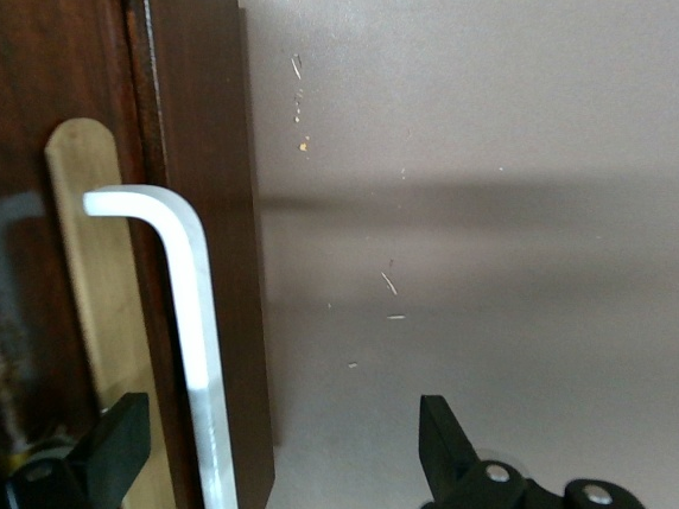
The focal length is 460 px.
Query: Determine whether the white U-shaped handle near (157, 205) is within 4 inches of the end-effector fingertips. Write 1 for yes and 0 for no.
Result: 1
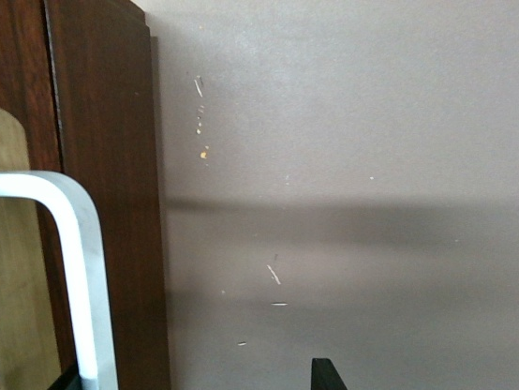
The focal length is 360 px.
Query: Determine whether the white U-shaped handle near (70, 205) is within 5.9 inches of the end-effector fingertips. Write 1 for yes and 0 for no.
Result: 1
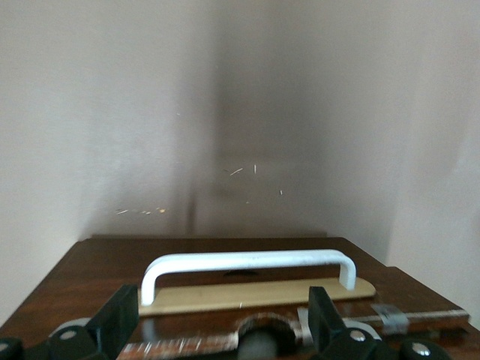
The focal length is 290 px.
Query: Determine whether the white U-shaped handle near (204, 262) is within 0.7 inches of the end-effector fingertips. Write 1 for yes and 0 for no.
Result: 0
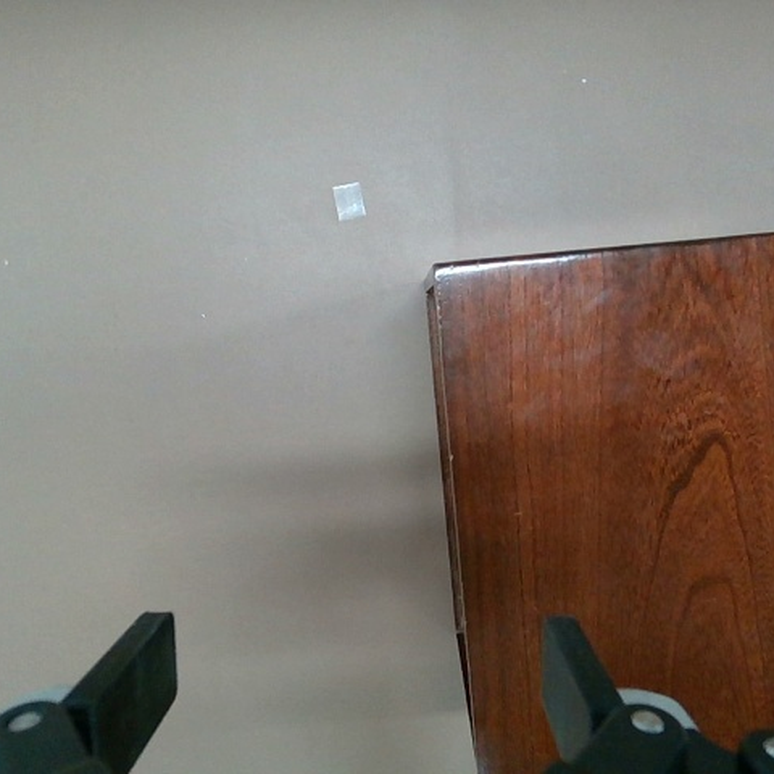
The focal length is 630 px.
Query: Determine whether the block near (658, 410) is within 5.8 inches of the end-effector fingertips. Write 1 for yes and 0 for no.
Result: 0
